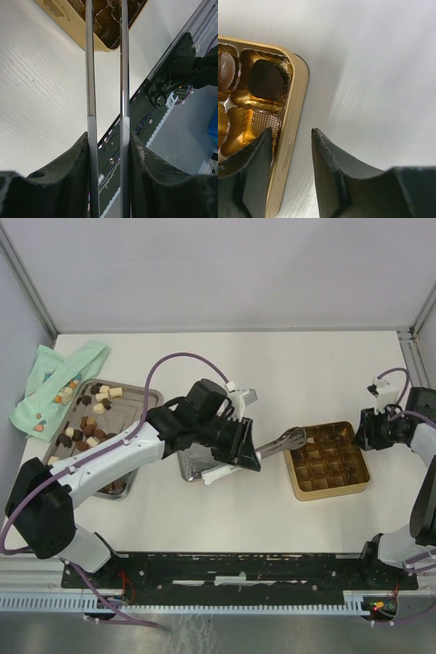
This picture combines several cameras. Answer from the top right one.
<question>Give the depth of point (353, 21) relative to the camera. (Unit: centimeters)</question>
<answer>17.5 cm</answer>
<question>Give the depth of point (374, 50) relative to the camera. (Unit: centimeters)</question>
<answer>17.7 cm</answer>
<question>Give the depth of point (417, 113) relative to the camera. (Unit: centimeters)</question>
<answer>18.3 cm</answer>
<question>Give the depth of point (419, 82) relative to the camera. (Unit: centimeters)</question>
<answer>17.9 cm</answer>
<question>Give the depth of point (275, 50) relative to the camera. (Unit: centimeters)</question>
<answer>13.1 cm</answer>
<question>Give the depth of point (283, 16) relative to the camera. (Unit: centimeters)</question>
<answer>17.7 cm</answer>
